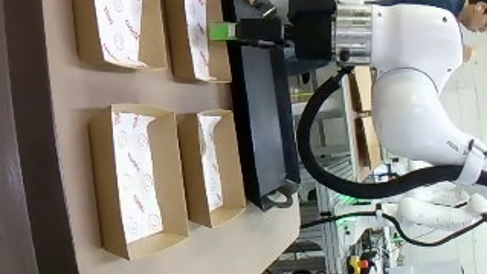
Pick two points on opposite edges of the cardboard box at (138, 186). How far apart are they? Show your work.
True size ≈ 15.5 cm
Edges: (129, 104), (147, 254)
Apparent size = √((147 − 129)² + (254 − 104)²) = 151 px
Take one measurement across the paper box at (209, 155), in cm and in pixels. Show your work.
True size ≈ 14.9 cm
Edges: (203, 112), (219, 223)
Apparent size = √((219 − 203)² + (223 − 112)²) = 112 px
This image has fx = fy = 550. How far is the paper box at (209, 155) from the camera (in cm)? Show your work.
Depth = focal length × true size ÷ apparent size = 550 × 14.9 ÷ 112 = 73.2 cm
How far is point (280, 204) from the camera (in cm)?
98.4
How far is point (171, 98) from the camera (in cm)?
66.6
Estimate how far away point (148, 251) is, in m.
0.551
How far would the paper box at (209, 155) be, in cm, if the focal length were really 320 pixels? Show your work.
Depth = focal length × true size ÷ apparent size = 320 × 14.9 ÷ 112 = 42.6 cm
